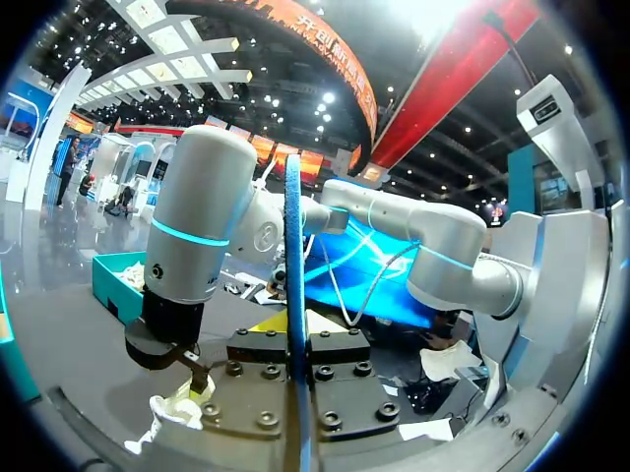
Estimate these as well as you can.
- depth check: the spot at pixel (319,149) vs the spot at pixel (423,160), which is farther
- the spot at pixel (319,149)
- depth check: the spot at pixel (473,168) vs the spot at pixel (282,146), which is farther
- the spot at pixel (282,146)
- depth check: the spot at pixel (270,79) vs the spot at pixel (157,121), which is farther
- the spot at pixel (157,121)
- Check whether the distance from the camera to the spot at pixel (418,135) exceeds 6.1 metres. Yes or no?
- no
